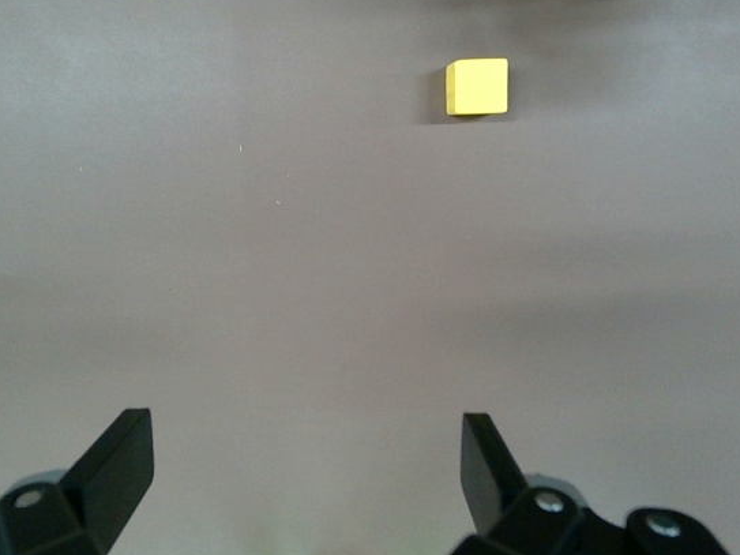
How much should the hand move in the plane normal to the approach direction to point right at the yellow block in inches? 5 inches right; 6 inches up
From where this photo was taken, how far away is the yellow block in inches? about 19 inches
